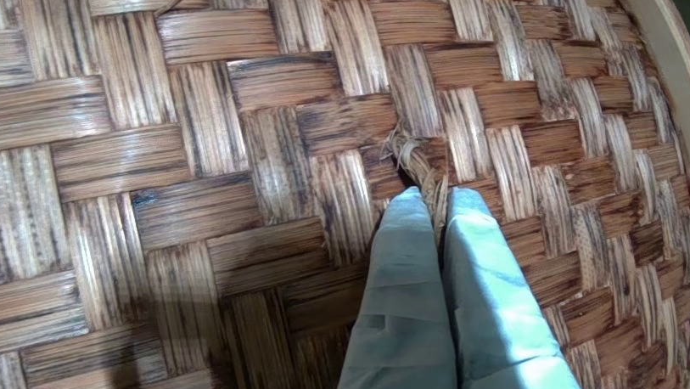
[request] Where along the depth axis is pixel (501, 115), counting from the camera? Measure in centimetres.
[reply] 17.6 cm
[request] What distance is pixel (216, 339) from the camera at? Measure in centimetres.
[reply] 13.9 cm
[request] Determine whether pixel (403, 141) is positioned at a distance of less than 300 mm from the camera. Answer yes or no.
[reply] Yes
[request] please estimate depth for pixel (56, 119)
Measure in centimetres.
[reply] 13.5 cm
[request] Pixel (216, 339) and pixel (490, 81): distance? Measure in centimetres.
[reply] 11.4 cm
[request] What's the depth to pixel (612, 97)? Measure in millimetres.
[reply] 193 mm
